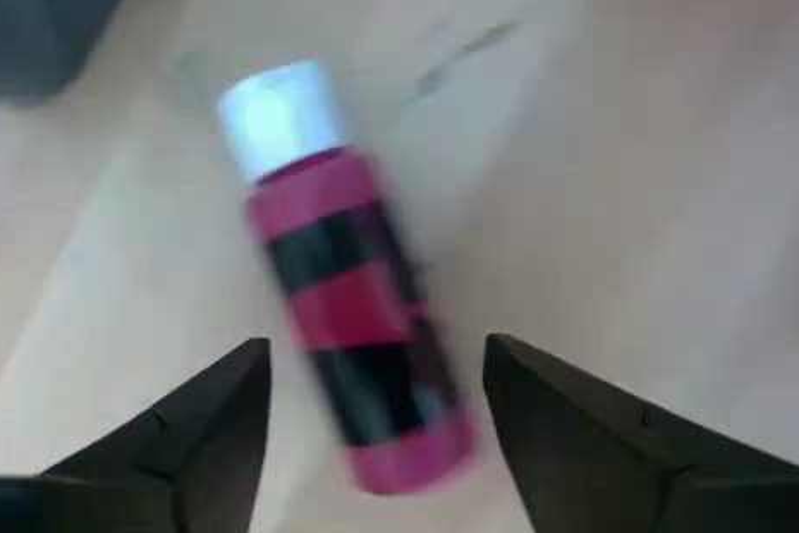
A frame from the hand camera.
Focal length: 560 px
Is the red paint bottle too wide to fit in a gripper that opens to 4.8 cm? no
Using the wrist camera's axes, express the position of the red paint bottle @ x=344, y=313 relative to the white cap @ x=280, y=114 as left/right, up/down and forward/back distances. right 1.5 cm, down 4.8 cm and back 0.2 cm
